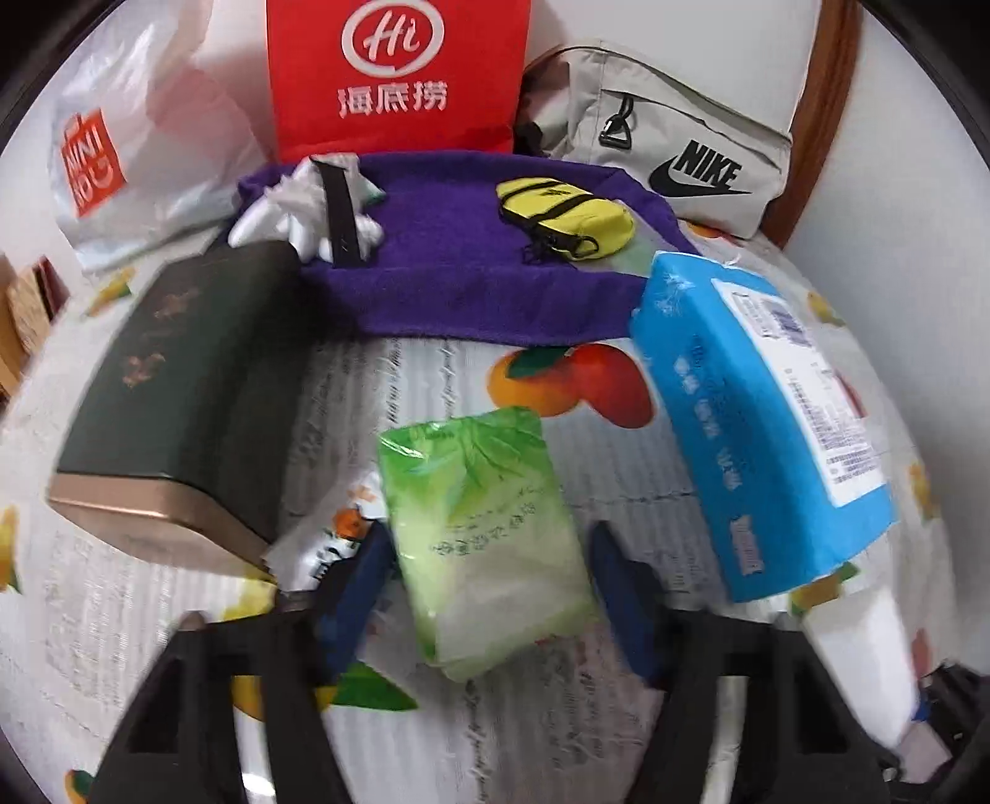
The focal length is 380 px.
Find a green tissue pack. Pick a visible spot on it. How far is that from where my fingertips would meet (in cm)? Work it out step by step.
Where the fingertips would meet: at (488, 528), depth ≈ 13.1 cm
Green tissue pack: at (483, 526), depth ≈ 10.6 cm
Forward = object depth - fingertip depth = 10.6 - 13.1 = -2.5 cm
Right of the fingertips ≈ -0.1 cm
Down from the fingertips ≈ -0.7 cm
Straight-line distance = √(forward² + right² + down²) = √((-2.5)² + (-0.1)² + (-0.7)²) = 2.6 cm
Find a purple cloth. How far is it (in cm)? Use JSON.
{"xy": [471, 273], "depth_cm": 16.0}
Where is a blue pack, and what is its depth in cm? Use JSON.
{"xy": [761, 433], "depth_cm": 10.9}
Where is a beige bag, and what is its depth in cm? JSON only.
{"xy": [675, 155], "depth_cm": 27.2}
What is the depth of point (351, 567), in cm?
9.0
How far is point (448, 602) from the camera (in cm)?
9.5
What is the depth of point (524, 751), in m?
0.092
